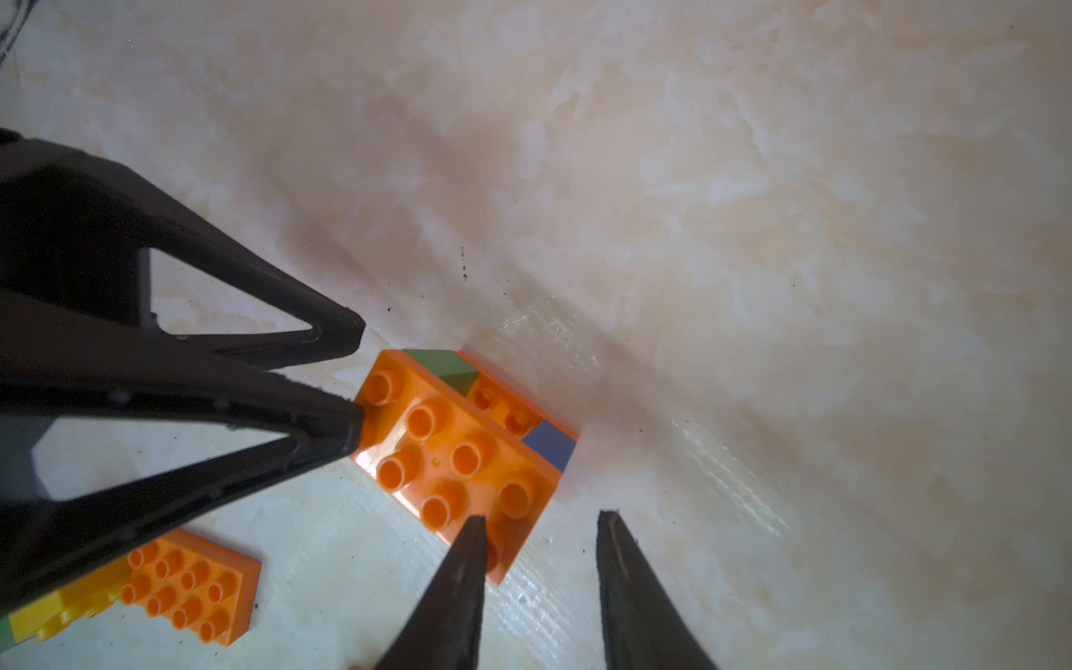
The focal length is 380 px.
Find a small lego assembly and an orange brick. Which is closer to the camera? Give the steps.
Small lego assembly: at (191, 584), depth ≈ 17.4 cm
Orange brick: at (459, 468), depth ≈ 10.2 cm
Comparison: 10.2 < 17.4
Answer: orange brick
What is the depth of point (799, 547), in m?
0.139
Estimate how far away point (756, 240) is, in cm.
15.1
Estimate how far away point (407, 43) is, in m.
0.188
